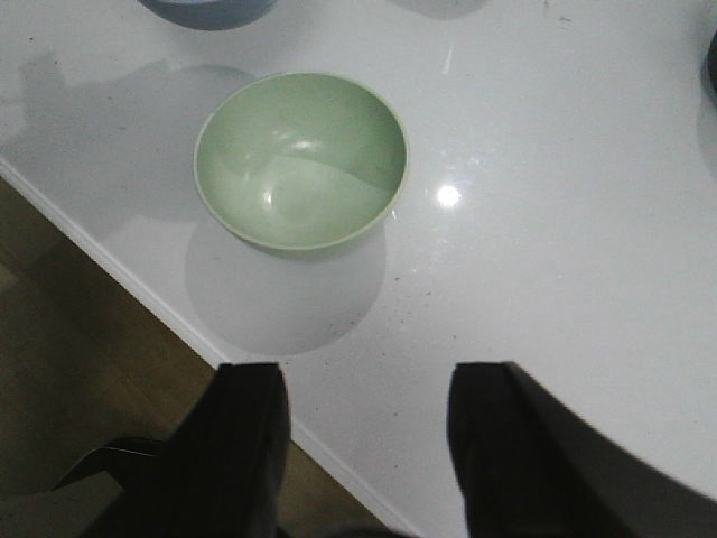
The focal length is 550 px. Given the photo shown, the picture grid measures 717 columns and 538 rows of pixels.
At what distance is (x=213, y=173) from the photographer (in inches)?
13.75

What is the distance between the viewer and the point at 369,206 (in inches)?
14.81

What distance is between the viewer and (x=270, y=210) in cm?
38.9

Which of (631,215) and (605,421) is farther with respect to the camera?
(631,215)

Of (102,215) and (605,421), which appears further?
(102,215)

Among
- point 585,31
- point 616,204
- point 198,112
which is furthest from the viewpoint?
point 585,31

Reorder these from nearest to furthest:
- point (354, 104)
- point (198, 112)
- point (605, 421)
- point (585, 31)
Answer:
point (605, 421)
point (354, 104)
point (198, 112)
point (585, 31)

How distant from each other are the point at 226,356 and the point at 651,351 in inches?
10.54

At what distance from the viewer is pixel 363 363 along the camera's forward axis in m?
0.347

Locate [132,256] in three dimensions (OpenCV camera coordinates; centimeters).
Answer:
(-15.2, 0.0, 37.9)

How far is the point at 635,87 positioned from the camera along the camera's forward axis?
1.453ft

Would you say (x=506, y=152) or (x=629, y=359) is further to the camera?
(x=506, y=152)

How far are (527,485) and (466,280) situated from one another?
0.296 meters

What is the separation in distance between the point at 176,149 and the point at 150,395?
2.932 feet

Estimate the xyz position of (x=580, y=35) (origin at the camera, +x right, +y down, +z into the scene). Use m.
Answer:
(0.190, -0.185, 0.467)

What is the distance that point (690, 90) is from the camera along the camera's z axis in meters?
0.442

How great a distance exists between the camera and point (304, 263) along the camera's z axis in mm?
374

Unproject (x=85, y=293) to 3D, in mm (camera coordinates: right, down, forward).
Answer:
(-613, 84, 1266)

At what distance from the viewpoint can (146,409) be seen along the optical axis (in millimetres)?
1158

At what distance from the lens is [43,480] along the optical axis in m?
1.105

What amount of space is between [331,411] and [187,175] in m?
0.200

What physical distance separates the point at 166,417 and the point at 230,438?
1167 mm

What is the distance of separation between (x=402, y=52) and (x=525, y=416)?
1.357 ft
